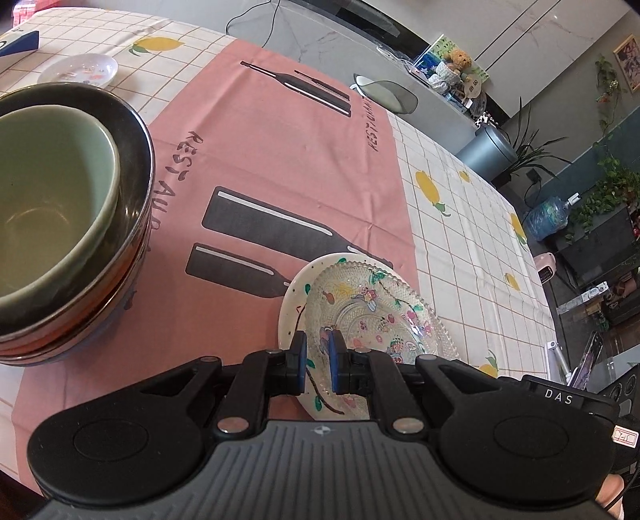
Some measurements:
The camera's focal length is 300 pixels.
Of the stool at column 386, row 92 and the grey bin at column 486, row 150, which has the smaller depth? stool
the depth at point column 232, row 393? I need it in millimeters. 72
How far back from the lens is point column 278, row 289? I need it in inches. 8
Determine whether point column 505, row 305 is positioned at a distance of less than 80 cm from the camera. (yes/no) Yes.
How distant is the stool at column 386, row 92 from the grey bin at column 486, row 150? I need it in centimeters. 62
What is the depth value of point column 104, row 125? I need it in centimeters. 9
